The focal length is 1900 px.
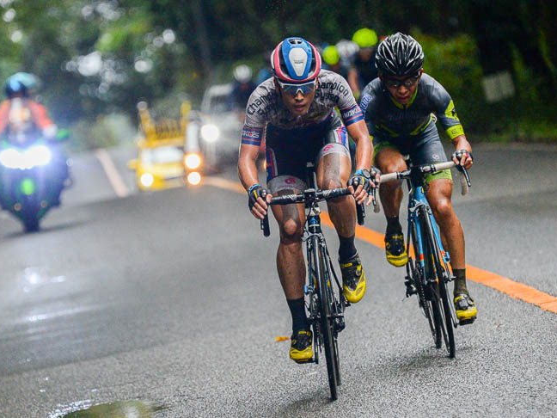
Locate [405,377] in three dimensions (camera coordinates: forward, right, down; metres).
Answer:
(10.81, 0.72, 0.95)

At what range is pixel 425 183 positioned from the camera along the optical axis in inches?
474

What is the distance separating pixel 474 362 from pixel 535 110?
28920mm

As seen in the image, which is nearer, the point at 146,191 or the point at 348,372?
the point at 348,372

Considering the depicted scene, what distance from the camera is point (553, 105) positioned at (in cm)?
3815

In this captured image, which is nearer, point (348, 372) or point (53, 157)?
point (348, 372)

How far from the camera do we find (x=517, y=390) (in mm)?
9618

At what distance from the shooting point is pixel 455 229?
1199 cm

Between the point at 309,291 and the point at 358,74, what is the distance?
17.1m

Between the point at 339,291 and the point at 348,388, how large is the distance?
0.85 meters

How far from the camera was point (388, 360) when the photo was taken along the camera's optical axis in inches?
459

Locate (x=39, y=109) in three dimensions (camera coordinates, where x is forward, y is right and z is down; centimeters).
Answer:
(2951, -369, -154)

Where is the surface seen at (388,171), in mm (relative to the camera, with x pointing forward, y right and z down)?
(12519, 721, -246)

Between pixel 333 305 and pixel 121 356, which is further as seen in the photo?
pixel 121 356

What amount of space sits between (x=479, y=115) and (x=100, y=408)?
108 ft

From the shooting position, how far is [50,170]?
3010 centimetres

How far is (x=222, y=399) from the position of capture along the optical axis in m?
11.2

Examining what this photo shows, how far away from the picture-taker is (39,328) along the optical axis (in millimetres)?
17280

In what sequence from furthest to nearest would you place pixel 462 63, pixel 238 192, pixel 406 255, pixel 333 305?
pixel 462 63 > pixel 238 192 > pixel 406 255 > pixel 333 305

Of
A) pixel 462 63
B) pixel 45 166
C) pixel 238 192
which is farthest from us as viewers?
pixel 462 63

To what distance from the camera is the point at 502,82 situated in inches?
1672

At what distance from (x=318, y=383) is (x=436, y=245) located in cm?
108

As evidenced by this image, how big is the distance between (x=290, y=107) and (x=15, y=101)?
18883mm
